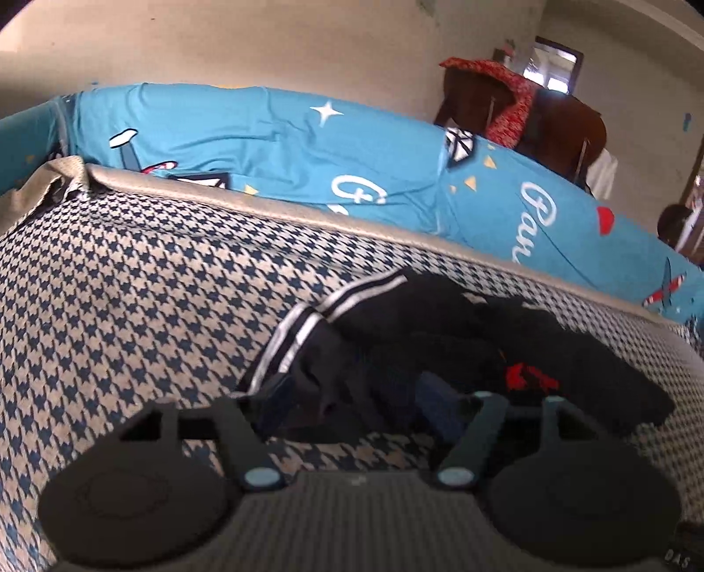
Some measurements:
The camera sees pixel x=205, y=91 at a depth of 38.8 cm.
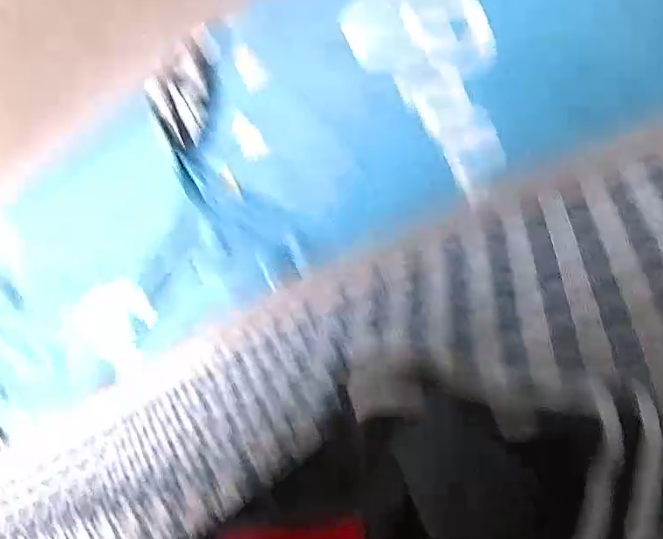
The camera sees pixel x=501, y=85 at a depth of 40.1 cm.
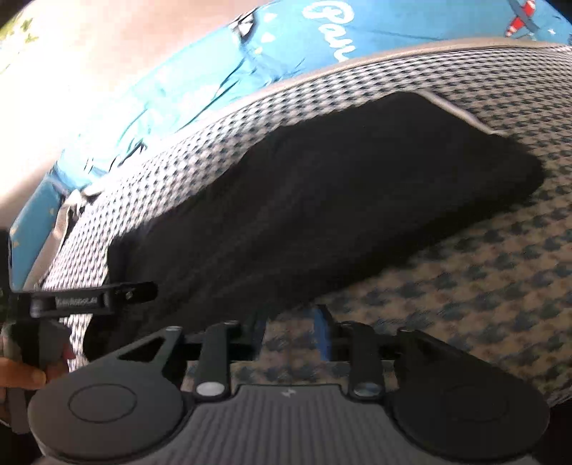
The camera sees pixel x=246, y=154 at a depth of 29.9 cm.
